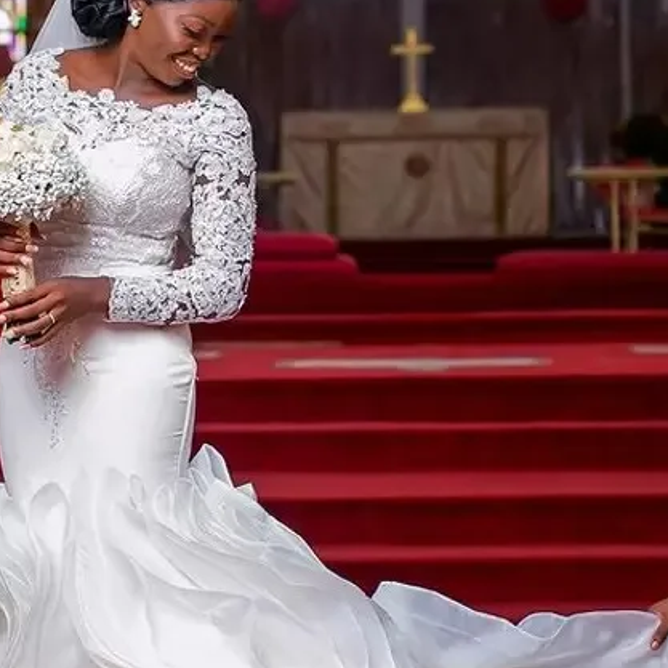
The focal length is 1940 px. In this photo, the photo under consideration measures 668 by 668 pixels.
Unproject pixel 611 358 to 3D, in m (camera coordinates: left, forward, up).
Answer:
(-1.16, 8.09, -0.10)

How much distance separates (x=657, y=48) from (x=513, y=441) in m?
9.67

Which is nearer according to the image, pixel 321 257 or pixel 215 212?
pixel 215 212

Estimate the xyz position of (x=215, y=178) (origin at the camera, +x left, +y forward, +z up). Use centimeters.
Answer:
(20, 331, 27)

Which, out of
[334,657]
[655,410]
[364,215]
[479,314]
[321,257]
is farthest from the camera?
[364,215]

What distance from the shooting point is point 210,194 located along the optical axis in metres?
3.31

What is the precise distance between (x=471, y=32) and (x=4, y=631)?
1314 centimetres

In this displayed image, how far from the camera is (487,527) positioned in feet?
20.1

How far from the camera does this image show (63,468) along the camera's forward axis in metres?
3.29

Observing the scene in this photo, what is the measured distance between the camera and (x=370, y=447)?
6814mm

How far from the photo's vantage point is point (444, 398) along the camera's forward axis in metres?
7.03

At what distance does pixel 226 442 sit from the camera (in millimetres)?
6758

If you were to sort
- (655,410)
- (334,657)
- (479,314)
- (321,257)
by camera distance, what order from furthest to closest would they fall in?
(321,257) > (479,314) > (655,410) > (334,657)

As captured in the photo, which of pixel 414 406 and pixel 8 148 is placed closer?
pixel 8 148

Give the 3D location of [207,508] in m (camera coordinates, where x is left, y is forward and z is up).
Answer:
(0.22, 3.33, -0.30)

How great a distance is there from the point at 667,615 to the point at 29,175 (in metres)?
1.35

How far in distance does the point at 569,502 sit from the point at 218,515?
2965 mm

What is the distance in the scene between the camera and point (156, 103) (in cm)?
334

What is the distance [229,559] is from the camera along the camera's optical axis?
3.18 m

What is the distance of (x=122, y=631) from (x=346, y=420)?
13.3 feet

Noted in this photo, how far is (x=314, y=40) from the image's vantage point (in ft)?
52.6

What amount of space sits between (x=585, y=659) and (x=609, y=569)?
2315 mm

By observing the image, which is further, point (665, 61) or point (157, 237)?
point (665, 61)
